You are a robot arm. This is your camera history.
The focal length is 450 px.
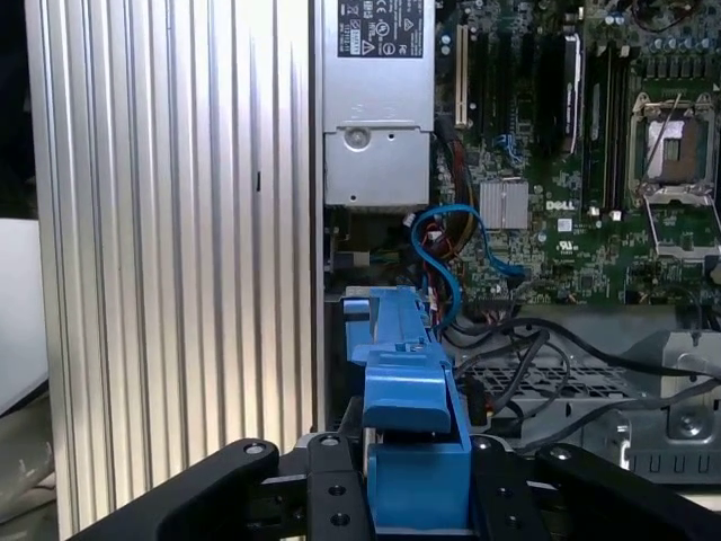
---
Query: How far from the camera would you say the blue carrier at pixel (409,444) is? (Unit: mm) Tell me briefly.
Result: 107 mm from the camera.
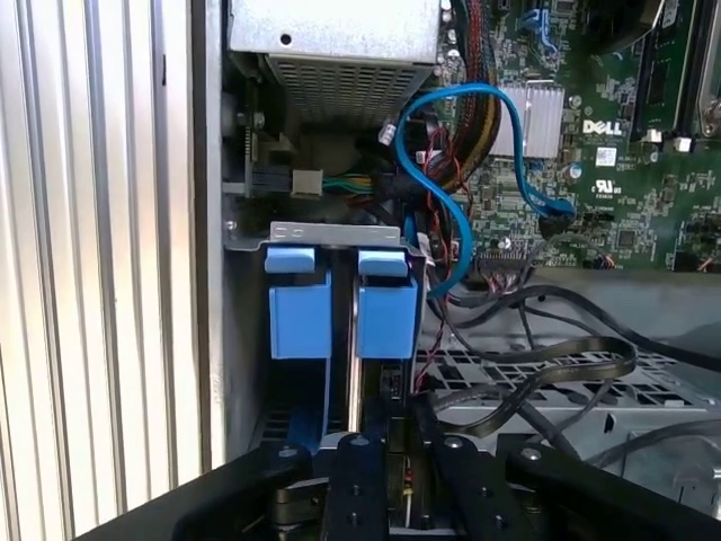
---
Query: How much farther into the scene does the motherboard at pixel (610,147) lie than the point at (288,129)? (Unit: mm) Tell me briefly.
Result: Approximately 96 mm.
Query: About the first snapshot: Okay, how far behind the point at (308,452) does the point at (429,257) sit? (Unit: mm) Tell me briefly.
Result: 207 mm farther.
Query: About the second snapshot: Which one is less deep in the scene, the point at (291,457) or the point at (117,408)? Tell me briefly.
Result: The point at (291,457) is in front.
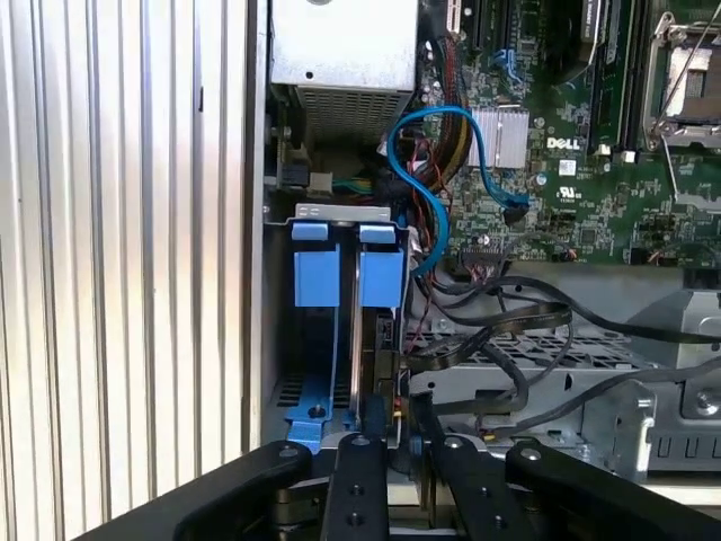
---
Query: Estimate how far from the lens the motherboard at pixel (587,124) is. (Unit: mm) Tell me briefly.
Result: Maybe 343 mm.
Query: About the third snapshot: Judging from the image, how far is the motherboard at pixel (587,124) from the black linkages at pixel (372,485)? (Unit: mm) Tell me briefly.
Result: Approximately 346 mm.
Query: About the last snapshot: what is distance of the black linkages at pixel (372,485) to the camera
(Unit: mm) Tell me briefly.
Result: About 91 mm from the camera.
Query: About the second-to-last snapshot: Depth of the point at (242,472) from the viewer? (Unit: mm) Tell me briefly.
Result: It's roughly 93 mm from the lens.
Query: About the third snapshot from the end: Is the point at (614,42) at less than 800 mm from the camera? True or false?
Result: True
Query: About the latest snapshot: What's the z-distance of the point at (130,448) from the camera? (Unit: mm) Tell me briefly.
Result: The camera is 367 mm from the point at (130,448).
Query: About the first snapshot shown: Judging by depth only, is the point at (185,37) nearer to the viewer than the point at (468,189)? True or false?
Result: False
